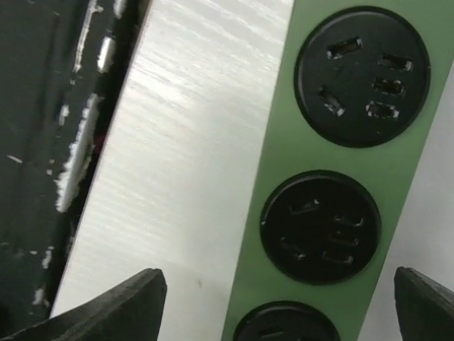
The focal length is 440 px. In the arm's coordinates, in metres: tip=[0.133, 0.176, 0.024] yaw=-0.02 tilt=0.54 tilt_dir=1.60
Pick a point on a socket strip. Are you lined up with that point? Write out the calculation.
Socket strip: pixel (431, 2)
Going straight down, the gripper lands at: (276, 276)
Gap right in the picture ≈ 0.040 m
Gap up in the picture ≈ 0.082 m
Picture right, in the arm's axes = (cos(yaw), sin(yaw)) = (cos(-0.02), sin(-0.02)) = (1.000, -0.020)
Picture up, in the arm's axes = (-sin(yaw), cos(yaw)) = (0.020, 1.000)
Move = gap right × picture right + gap up × picture up = 0.040 × (1.000, -0.020) + 0.082 × (0.020, 1.000) = (0.042, 0.081) m
New position = tip + move = (0.133, 0.176) + (0.042, 0.081) = (0.175, 0.257) m
Length of the move = √(0.042² + 0.081²) = 0.091 m
Lined up (within 0.02 m)? 0.091 ≥ 0.02, so no
